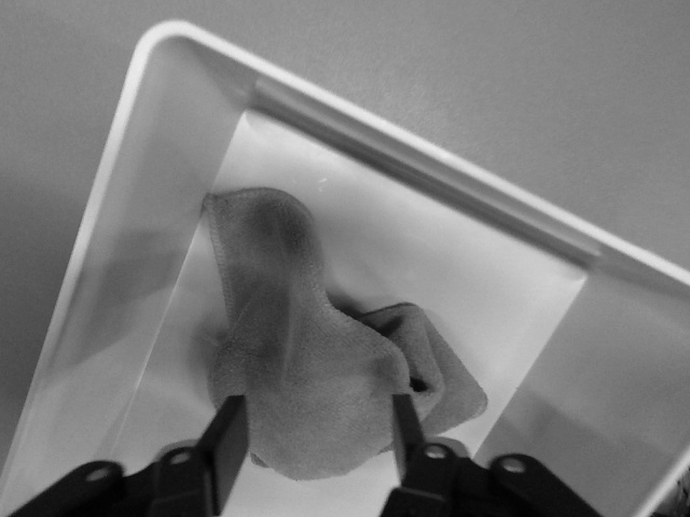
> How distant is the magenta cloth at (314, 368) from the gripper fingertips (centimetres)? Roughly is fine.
5 cm
